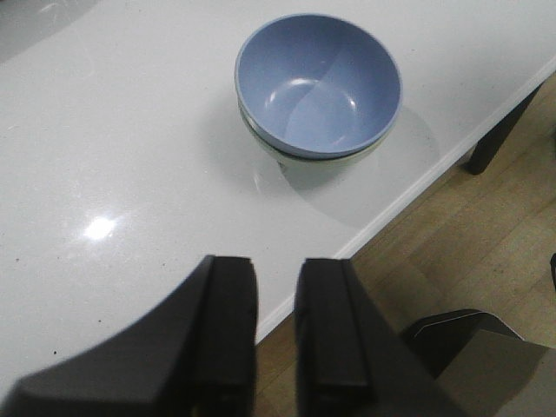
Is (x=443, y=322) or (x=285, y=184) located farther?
(x=443, y=322)

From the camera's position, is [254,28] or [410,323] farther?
[410,323]

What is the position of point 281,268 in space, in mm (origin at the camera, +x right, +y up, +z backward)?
(3, -63, -343)

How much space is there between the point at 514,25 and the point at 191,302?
477 millimetres

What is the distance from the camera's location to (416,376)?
0.239 feet

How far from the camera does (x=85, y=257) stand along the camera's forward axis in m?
0.356

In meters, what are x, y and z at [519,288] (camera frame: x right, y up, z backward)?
(0.616, -0.255, -1.101)

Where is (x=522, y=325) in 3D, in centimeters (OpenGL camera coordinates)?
(60.4, -33.7, -106.4)

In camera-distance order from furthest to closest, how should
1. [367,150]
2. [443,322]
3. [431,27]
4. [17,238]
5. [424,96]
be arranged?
[443,322] > [431,27] > [424,96] > [17,238] > [367,150]

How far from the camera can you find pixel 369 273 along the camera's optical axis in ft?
3.720

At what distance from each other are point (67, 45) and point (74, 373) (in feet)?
1.571

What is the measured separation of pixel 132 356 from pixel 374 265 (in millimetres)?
1121

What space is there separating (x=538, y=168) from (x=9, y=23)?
130.0 centimetres

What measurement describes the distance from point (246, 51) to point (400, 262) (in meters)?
0.927

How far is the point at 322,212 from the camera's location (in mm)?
362

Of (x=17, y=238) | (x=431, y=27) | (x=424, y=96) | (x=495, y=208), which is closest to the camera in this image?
(x=17, y=238)

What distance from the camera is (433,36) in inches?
17.34

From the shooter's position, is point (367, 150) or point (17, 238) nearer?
point (367, 150)

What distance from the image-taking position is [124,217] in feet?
1.212

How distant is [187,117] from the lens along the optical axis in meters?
0.413

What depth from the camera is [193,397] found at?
75 mm

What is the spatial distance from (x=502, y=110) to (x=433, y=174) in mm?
96

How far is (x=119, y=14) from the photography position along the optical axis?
0.480 metres
